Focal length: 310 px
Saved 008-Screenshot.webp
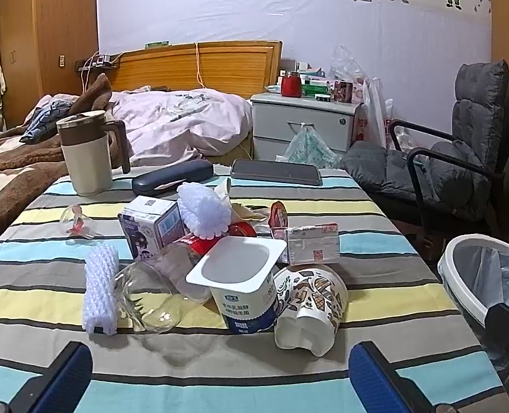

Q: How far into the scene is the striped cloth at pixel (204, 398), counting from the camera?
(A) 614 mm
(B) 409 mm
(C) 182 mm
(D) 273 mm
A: C
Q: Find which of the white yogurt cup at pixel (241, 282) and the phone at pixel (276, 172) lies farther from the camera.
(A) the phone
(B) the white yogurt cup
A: A
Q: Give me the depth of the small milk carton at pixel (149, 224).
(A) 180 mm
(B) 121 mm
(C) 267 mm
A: C
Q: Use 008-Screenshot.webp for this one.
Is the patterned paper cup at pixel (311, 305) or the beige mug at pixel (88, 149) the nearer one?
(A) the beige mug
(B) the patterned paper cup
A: B
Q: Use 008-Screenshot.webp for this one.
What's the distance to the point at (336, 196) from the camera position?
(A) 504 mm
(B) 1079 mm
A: A
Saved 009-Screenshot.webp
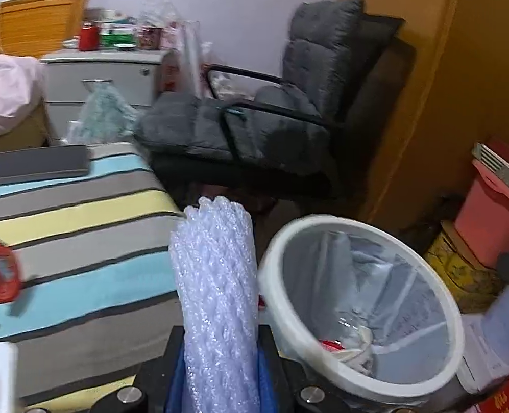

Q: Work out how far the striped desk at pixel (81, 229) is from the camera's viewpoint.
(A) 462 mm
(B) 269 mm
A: B
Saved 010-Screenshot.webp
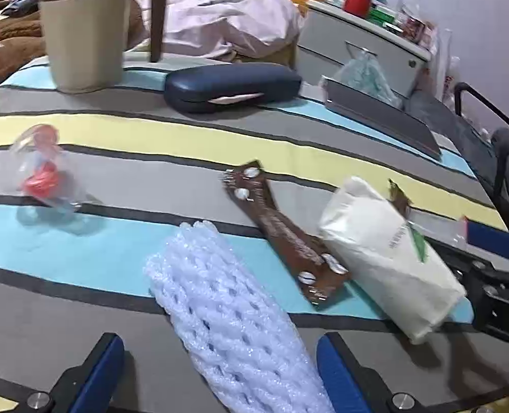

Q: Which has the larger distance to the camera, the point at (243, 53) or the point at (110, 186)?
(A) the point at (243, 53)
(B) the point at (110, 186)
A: A
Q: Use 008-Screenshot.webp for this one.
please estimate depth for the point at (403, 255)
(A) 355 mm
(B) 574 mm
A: A
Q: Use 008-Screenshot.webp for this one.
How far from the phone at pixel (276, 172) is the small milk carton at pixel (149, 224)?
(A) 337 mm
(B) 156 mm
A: A
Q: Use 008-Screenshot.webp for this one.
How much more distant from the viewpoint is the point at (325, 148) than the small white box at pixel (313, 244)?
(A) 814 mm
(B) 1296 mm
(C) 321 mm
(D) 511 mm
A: A
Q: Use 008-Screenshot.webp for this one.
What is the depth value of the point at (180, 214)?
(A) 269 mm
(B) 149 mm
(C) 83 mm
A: A
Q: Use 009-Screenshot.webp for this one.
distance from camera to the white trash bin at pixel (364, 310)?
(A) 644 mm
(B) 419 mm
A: B
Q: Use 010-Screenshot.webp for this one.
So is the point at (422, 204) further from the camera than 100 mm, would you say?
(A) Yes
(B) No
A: A
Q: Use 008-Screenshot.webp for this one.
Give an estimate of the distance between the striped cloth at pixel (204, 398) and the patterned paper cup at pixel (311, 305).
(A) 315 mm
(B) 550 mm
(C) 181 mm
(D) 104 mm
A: D
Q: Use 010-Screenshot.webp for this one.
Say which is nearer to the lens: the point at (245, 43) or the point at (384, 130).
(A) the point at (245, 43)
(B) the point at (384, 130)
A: B
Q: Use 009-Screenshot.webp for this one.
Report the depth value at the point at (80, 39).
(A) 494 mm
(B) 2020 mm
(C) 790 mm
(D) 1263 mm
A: C
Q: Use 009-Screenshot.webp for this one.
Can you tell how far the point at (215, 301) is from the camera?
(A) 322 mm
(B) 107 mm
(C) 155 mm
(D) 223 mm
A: B
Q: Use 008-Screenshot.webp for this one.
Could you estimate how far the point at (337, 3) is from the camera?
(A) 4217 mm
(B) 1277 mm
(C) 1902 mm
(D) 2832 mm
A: B
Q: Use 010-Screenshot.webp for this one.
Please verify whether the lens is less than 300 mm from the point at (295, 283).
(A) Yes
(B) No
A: A
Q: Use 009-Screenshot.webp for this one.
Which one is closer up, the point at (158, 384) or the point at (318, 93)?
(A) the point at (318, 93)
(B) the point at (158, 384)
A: B
